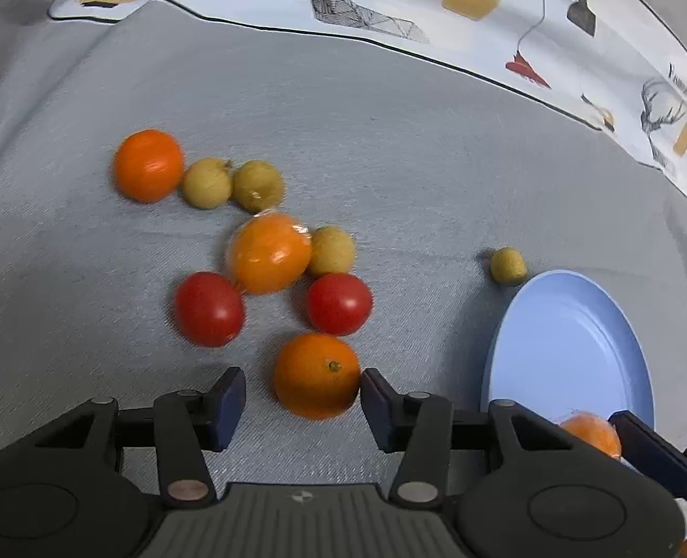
(1) Would you say the grey desk located at (53, 299) is behind the spot at (382, 92), depth-wise, from the camera's view?
(A) Yes
(B) No
Solution: B
(2) Would you say the orange located at (316, 375) is behind the spot at (511, 112), depth-wise, from the camera's view?
(A) No
(B) Yes
Solution: A
(3) Would you say the spot at (19, 76) is behind the spot at (429, 73), depth-wise, from the camera's view?
(A) No
(B) Yes
Solution: A
(4) Would you say the spot at (447, 417) is behind the spot at (484, 229), depth-wise, from the camera's view?
(A) No
(B) Yes
Solution: A
